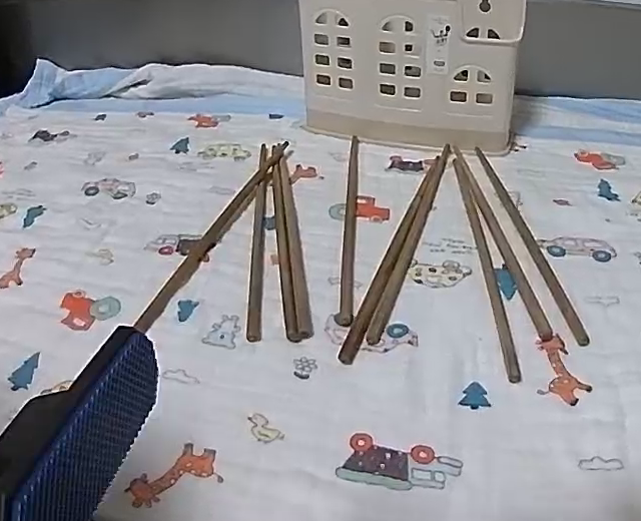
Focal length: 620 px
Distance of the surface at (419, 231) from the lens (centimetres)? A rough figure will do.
around 43 cm

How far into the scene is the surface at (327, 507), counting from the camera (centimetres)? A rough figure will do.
around 27 cm

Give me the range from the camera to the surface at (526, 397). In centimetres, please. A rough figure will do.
around 31 cm

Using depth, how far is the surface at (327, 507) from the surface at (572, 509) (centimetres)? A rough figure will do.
around 11 cm

